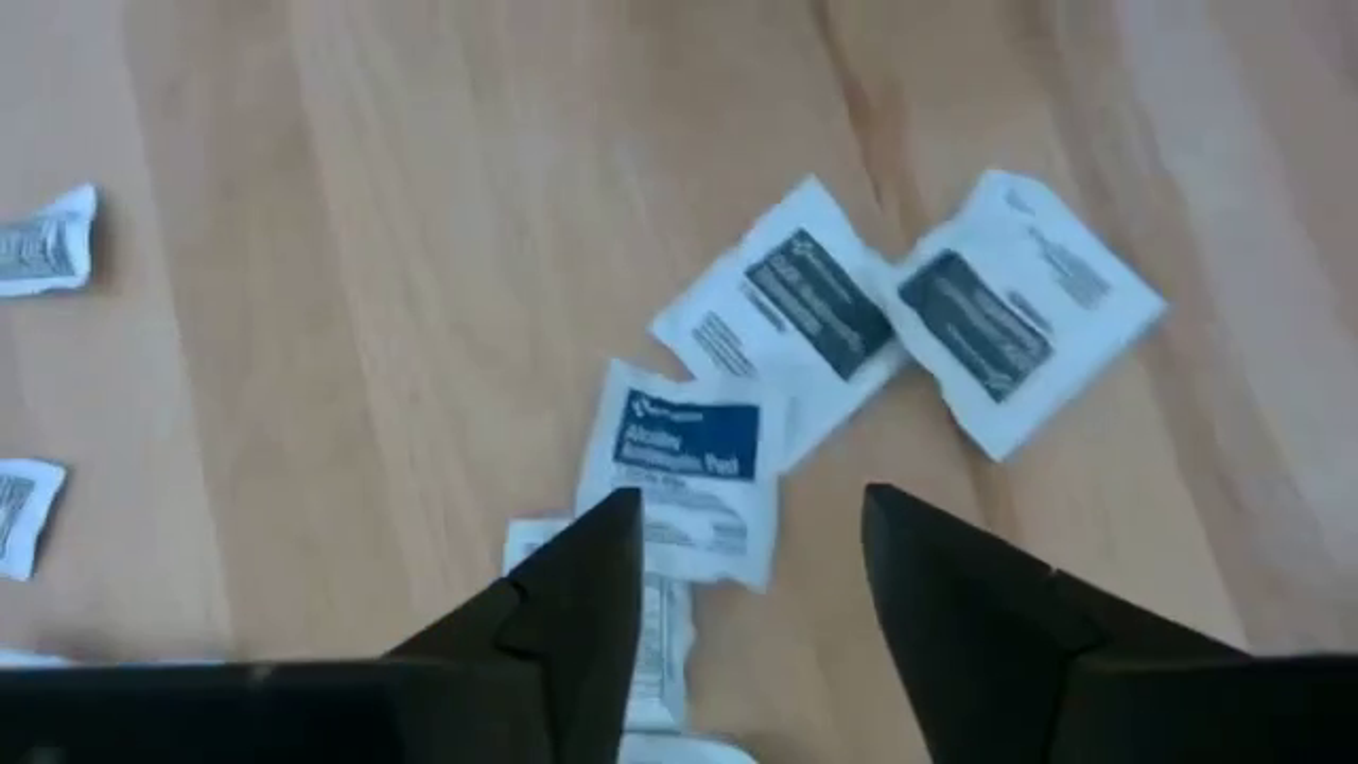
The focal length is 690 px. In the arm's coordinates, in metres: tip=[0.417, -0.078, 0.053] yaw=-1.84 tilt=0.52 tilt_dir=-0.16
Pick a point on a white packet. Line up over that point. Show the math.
White packet: pixel (779, 321)
Where the gripper would land: (744, 507)
Gap right in the image ≈ 0.009 m
Gap up in the image ≈ 0.045 m
Image right, in the arm's axes = (cos(yaw), sin(yaw)) = (cos(-1.84), sin(-1.84)) = (-0.266, -0.964)
Image up, in the arm's axes = (-sin(yaw), cos(yaw)) = (0.964, -0.266)
Move = gap right * image right + gap up * image up = 0.009 * (-0.266, -0.964) + 0.045 * (0.964, -0.266) = (0.041, -0.021) m
Target = tip + move = (0.417, -0.078) + (0.041, -0.021) = (0.458, -0.099) m
Distance to move = sqrt(0.041^2 + (-0.021)^2) = 0.046 m
Lined up already (within 0.02 m)? 0.046 >= 0.02, so no
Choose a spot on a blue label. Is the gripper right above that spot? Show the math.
Blue label: pixel (682, 438)
Where the gripper would land: (744, 507)
Gap right in the image ≈ -0.015 m
Gap up in the image ≈ 0.017 m
Image right, in the arm's axes = (cos(yaw), sin(yaw)) = (cos(-1.84), sin(-1.84)) = (-0.266, -0.964)
Image up, in the arm's axes = (-sin(yaw), cos(yaw)) = (0.964, -0.266)
Move = gap right * image right + gap up * image up = -0.015 * (-0.266, -0.964) + 0.017 * (0.964, -0.266) = (0.020, 0.010) m
Target = tip + move = (0.417, -0.078) + (0.020, 0.010) = (0.437, -0.068) m
Distance to move = sqrt(0.020^2 + 0.010^2) = 0.022 m
Lined up (within 0.02 m)? 0.022 >= 0.02, so no
